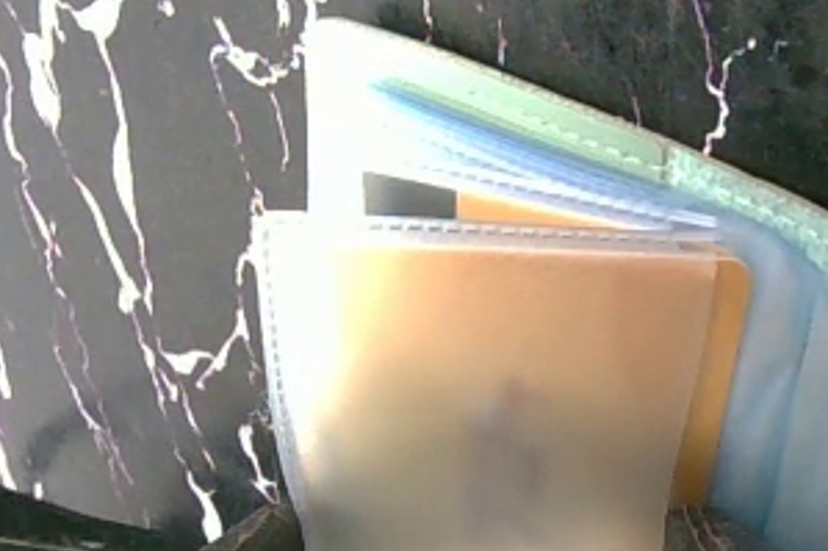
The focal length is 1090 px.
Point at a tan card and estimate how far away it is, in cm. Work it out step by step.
Position in the image: (505, 408)
Edges: (283, 468), (675, 496)
Span in pixels = √((675 - 283)² + (496 - 468)²) = 393 px
Real span ≈ 5.0 cm
Distance from the camera = focal length × real span / span in pixels = 1090 × 5.0 / 393 = 13.9 cm
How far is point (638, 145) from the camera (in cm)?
12.9
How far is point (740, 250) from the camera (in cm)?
12.2
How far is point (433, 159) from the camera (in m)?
0.146
